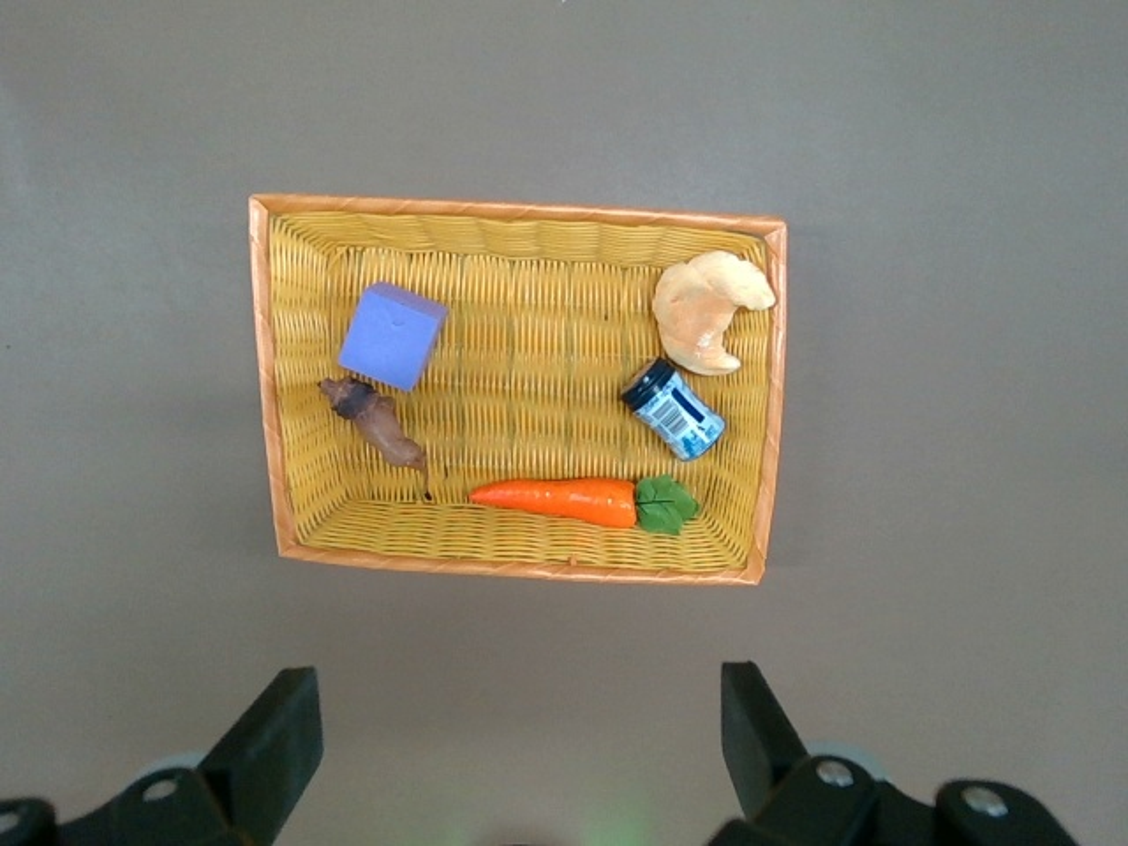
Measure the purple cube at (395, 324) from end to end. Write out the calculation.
True size ≈ 7.4 cm
Edges: (374, 379), (409, 291)
Size in the image = √((409 − 374)² + (379 − 291)²) = 95 px
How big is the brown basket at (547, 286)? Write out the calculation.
True size ≈ 39.1 cm
Edges: (262, 378), (781, 402)
Size in the image = √((781 − 262)² + (402 − 378)²) = 520 px
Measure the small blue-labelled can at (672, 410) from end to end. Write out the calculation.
True size ≈ 8.2 cm
Edges: (638, 373), (708, 449)
Size in the image = √((708 − 638)² + (449 − 373)²) = 103 px
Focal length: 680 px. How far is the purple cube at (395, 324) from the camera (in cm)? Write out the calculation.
Depth = focal length × true size / size in the image = 680 × 7.4 / 95 = 53.0 cm
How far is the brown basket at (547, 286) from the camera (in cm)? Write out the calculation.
Depth = focal length × true size / size in the image = 680 × 39.1 / 520 = 51.1 cm
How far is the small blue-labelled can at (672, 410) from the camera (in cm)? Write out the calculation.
Depth = focal length × true size / size in the image = 680 × 8.2 / 103 = 54.1 cm
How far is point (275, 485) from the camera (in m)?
0.528
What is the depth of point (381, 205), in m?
0.485
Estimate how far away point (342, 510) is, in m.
0.581
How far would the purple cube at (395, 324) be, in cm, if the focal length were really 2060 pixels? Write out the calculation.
Depth = focal length × true size / size in the image = 2060 × 7.4 / 95 = 160.5 cm
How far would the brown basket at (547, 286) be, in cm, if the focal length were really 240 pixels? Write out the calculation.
Depth = focal length × true size / size in the image = 240 × 39.1 / 520 = 18.0 cm
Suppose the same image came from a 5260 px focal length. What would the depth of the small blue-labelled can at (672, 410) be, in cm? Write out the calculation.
Depth = focal length × true size / size in the image = 5260 × 8.2 / 103 = 418.8 cm
